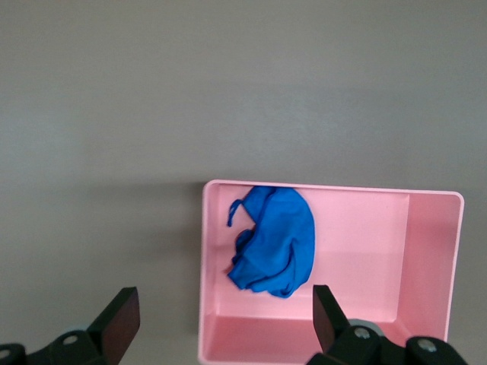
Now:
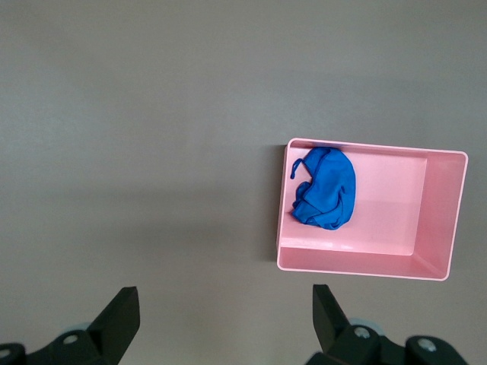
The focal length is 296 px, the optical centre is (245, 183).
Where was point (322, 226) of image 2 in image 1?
[268, 292]
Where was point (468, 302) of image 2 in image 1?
out of view
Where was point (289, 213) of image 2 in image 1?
[226, 272]
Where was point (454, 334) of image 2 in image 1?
out of view
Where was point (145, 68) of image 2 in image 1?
[22, 83]
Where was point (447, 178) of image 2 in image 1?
[437, 226]
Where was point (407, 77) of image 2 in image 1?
[379, 87]
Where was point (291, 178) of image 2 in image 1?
[228, 225]
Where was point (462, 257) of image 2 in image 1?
[461, 321]
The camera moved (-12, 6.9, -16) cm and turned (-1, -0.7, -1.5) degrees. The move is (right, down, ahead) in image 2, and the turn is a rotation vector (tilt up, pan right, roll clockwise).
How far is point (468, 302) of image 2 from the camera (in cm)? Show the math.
Match in image 1: out of view, so can't triangulate
Estimated depth ~ 66.2 cm
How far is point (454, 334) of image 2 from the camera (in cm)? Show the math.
Match in image 1: out of view, so can't triangulate
Estimated depth ~ 67.2 cm
